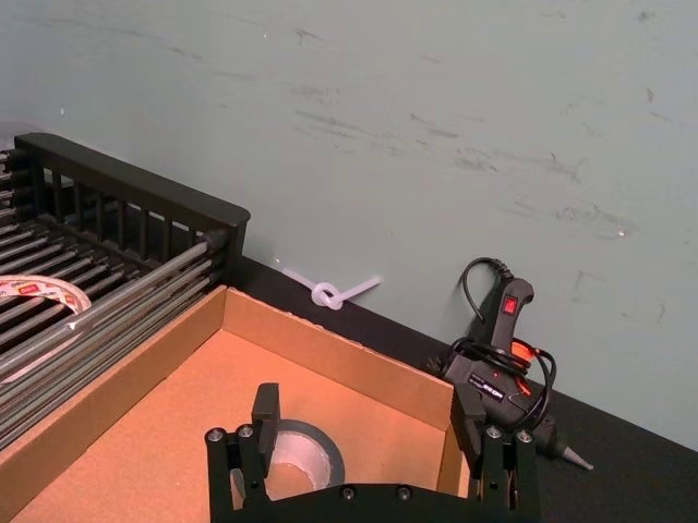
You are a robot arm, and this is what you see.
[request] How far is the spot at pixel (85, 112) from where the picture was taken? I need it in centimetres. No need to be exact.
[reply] ~46 cm
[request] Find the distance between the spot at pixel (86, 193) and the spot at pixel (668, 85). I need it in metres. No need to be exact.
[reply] ~0.44 m
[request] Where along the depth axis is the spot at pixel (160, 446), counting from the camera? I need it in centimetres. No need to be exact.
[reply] ~25 cm
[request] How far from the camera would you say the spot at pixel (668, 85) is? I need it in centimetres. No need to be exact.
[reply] ~26 cm
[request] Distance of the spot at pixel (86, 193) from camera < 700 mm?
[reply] yes
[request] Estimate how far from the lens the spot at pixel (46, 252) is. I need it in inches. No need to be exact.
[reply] ~14 in
